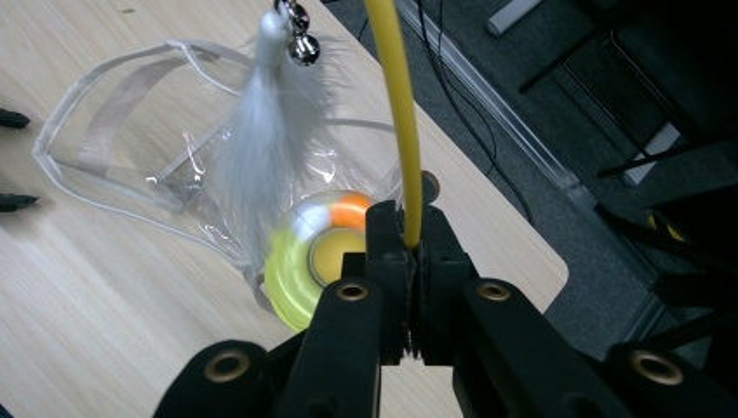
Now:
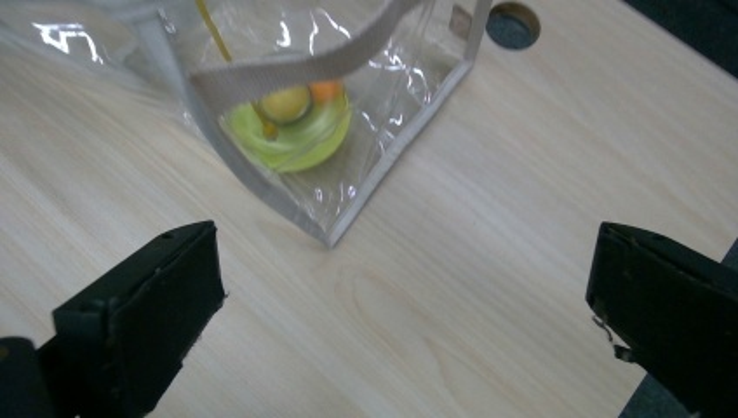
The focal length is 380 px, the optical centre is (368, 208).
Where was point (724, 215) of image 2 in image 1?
hidden
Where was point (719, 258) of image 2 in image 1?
hidden
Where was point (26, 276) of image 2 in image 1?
[77, 327]
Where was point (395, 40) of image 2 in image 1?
[349, 188]
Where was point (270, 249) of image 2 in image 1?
[253, 321]
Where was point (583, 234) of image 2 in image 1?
hidden
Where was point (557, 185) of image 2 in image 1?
hidden
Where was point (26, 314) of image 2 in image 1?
[76, 354]
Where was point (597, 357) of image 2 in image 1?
[443, 400]
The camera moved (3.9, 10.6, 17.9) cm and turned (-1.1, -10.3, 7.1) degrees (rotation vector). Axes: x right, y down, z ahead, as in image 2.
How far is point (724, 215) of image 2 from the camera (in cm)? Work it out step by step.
In image 1: hidden, so can't triangulate
Depth by eye ≈ 30.3 cm
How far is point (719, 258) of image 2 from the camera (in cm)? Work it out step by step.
In image 1: hidden, so can't triangulate
Depth by eye ≈ 29.5 cm
